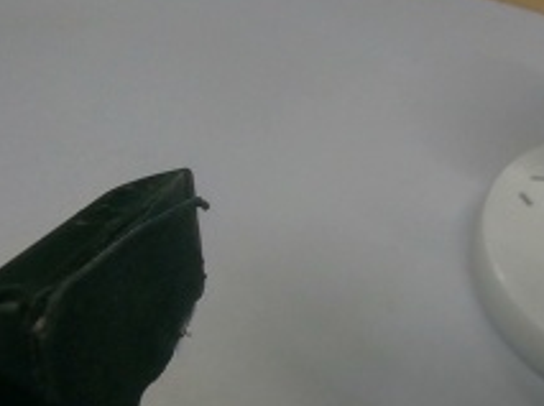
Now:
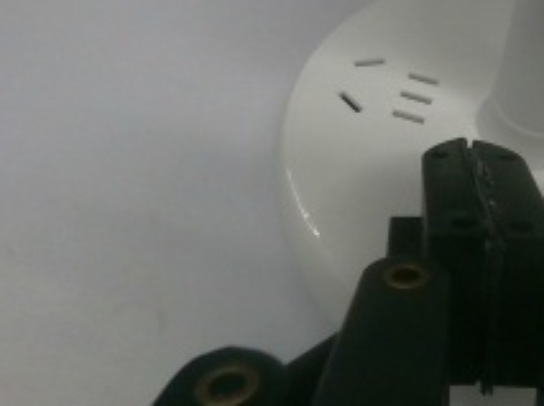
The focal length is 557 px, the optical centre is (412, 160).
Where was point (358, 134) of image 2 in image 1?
[528, 220]
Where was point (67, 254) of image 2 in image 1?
[345, 261]
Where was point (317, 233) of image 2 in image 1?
[500, 268]
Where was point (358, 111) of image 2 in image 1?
[530, 206]
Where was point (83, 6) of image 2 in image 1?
[360, 119]
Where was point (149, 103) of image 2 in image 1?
[395, 184]
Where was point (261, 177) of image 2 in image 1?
[459, 239]
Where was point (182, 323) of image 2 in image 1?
[406, 312]
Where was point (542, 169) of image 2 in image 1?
out of view
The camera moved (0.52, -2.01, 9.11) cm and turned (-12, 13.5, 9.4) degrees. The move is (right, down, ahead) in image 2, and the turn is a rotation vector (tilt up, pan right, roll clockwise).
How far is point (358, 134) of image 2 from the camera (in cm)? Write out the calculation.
Same point in image 1: (528, 220)
Lens distortion: small
With the camera's turn undone = (528, 220) rotated by (12, -13.5, -9.4) degrees = (394, 94)
Shift in y = 94 - 134 = -40 px
Pixels from centre = 94 - 160 = -66 px
Depth = (focal length * move down - pixels from centre * move ahead) / shift = (557 * (-2.01) - (-66) * 9.11) / (-40) = (-1119.57 - (-601.26)) / (-40) = -518.31 / (-40) = 13.0 cm
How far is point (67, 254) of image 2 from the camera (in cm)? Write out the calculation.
Same point in image 1: (345, 261)
Lens distortion: small
With the camera's turn undone = (345, 261) rotated by (12, -13.5, -9.4) degrees = (217, 167)
Shift in x = 217 - 67 = 150 px
Pixels from centre = 217 - 412 = -195 px
Depth = (focal length * move right - pixels from centre * move ahead) / shift = (557 * 0.52 - (-195) * 9.11) / 150 = (289.64 - (-1776.45)) / 150 = 2066.09 / 150 = 13.8 cm
